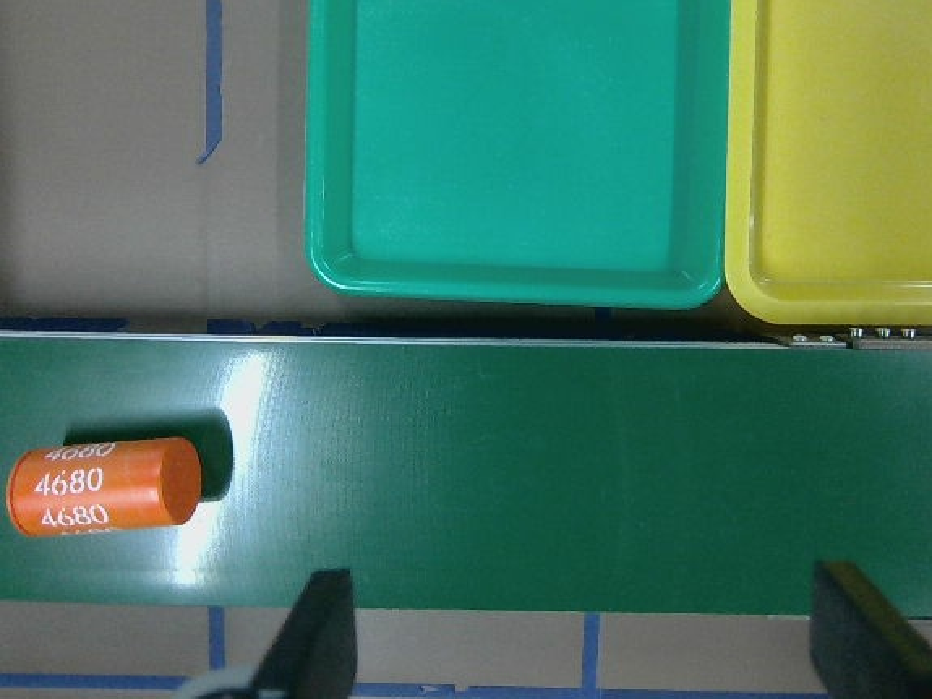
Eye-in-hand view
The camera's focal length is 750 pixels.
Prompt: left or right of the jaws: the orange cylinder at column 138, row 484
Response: Confirmed: left.

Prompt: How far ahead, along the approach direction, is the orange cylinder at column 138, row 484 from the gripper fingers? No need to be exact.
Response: About 22 cm.

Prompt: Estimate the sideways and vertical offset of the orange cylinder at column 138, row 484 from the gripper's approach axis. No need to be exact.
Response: Move 21 cm to the left and 6 cm down.

